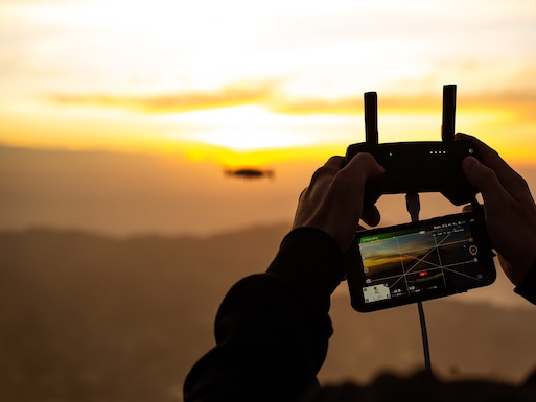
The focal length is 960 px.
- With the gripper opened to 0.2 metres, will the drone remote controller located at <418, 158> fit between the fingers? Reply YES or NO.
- YES.
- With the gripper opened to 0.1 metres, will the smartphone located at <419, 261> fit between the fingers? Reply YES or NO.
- YES.
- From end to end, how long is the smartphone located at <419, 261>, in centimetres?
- Maybe 15.0 centimetres.
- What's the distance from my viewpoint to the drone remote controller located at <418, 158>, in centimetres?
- The camera is 99.5 centimetres from the drone remote controller located at <418, 158>.
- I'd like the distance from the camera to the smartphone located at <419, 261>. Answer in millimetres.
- The camera is 975 millimetres from the smartphone located at <419, 261>.
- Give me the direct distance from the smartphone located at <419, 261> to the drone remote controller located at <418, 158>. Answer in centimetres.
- About 10.7 centimetres, straight-line.
